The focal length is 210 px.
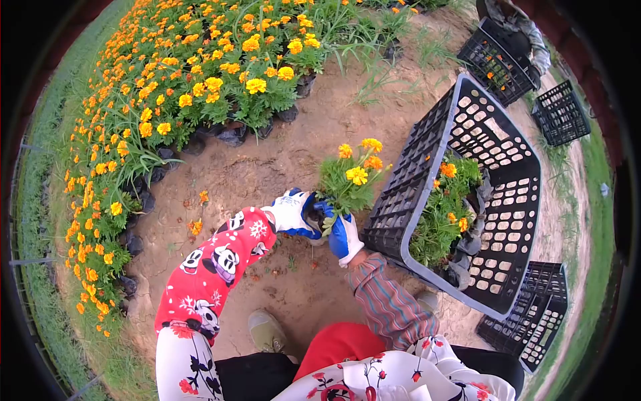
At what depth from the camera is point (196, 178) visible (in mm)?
536

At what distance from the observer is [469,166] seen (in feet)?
1.45

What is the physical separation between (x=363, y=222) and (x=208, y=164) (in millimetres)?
472

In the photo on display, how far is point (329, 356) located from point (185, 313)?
280mm

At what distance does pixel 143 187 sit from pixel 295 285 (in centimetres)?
57.5

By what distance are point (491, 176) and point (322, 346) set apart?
701mm

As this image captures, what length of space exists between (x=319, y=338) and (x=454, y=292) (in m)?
0.28

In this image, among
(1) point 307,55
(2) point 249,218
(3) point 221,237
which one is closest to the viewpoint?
(3) point 221,237

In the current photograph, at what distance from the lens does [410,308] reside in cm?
30.4

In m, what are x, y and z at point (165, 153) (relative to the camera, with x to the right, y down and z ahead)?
(-0.476, -0.185, 0.495)

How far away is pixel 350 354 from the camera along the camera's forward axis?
0.34 metres

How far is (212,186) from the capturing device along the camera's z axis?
53.2 centimetres

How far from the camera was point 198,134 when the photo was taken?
0.49 meters

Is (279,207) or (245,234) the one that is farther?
(279,207)

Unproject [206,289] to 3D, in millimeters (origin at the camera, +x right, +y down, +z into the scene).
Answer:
(-151, 105, 235)

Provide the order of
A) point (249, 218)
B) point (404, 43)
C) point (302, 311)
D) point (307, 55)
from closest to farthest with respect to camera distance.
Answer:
point (249, 218)
point (307, 55)
point (302, 311)
point (404, 43)

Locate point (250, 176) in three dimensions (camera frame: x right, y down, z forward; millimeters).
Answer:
(-187, -100, 545)

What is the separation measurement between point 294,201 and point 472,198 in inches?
19.71

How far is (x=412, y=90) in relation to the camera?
21.90 inches

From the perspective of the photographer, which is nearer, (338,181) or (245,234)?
(245,234)

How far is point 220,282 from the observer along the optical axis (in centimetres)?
27.0

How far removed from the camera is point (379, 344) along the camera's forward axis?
0.38 m

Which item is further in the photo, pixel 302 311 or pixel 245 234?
pixel 302 311
